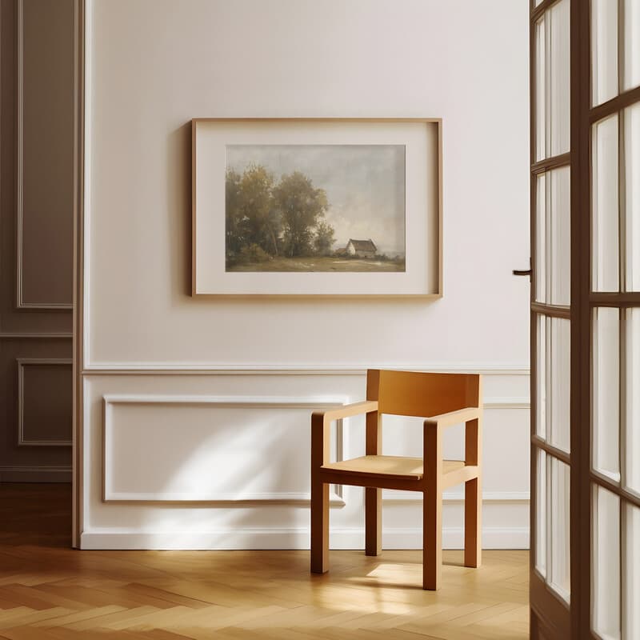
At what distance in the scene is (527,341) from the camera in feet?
11.9

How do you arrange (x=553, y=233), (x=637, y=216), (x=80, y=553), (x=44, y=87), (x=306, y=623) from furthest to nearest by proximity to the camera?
(x=44, y=87)
(x=80, y=553)
(x=306, y=623)
(x=553, y=233)
(x=637, y=216)

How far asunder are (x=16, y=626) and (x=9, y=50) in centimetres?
365

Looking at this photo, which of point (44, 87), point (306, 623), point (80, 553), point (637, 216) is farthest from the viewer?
point (44, 87)

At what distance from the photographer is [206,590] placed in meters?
3.02

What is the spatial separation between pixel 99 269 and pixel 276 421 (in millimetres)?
979

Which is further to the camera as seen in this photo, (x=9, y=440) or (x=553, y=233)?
(x=9, y=440)

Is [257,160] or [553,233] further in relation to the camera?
[257,160]

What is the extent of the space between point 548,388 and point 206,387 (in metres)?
1.72

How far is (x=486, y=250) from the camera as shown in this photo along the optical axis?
364 centimetres

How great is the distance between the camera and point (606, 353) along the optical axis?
182 cm

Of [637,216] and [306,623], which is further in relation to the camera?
[306,623]

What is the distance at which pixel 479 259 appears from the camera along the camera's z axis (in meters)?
3.64

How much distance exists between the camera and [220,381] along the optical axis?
3625mm

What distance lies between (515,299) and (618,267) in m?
1.90

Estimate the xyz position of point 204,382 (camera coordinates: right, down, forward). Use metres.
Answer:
(-0.49, 0.26, 3.62)

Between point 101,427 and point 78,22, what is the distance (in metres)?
1.69

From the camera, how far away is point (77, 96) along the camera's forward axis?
3576mm

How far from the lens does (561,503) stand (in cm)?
217

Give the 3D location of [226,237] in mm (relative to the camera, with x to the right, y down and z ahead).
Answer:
(-395, -348, 3617)

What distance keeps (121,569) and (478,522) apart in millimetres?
1389

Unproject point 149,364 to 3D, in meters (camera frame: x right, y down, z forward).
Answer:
(-0.72, 0.19, 3.61)

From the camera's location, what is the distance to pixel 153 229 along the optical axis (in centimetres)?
362
